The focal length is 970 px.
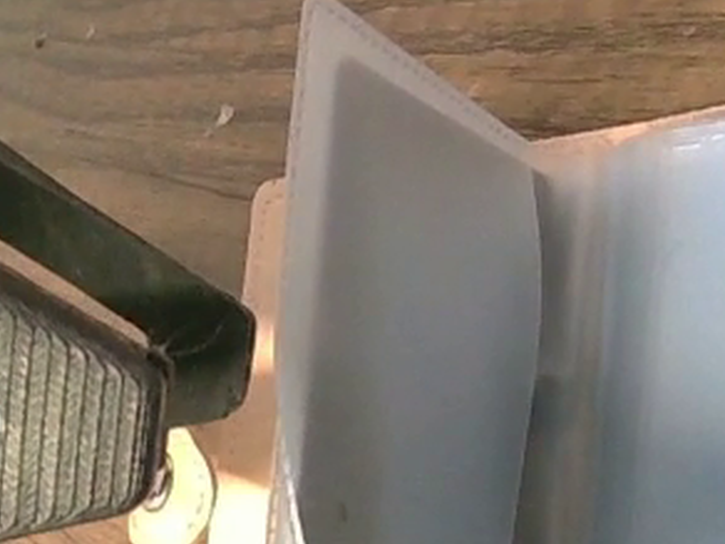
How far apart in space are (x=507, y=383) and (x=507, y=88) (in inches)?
2.09

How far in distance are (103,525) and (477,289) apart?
0.123 meters

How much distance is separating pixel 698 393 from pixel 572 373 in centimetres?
1.9

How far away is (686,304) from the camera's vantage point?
5.21 inches

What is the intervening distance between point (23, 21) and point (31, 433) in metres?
0.227

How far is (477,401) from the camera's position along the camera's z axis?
0.129 meters

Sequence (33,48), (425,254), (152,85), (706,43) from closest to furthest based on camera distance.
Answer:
1. (425,254)
2. (706,43)
3. (152,85)
4. (33,48)

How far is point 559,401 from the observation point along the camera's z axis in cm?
14.0

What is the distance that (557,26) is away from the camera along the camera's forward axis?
0.160m

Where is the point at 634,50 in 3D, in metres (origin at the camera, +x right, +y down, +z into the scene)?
(0.040, -0.032, 0.150)

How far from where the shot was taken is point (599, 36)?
155 mm

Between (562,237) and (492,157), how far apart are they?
0.024 metres

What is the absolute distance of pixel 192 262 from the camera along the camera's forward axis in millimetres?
209

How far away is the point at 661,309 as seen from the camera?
13.5cm

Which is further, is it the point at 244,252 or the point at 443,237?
the point at 244,252

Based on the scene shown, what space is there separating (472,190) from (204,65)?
11.3cm

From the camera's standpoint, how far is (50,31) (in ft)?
0.893

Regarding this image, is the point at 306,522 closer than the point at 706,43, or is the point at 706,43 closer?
the point at 306,522

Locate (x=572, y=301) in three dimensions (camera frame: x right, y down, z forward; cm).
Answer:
(3.0, 0.5, 14.4)

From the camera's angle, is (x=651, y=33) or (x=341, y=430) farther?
(x=651, y=33)

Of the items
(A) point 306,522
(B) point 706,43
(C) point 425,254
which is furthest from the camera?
(B) point 706,43

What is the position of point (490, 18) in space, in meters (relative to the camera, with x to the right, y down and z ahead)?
(0.021, -0.042, 0.169)

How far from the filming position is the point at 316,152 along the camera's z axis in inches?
3.97
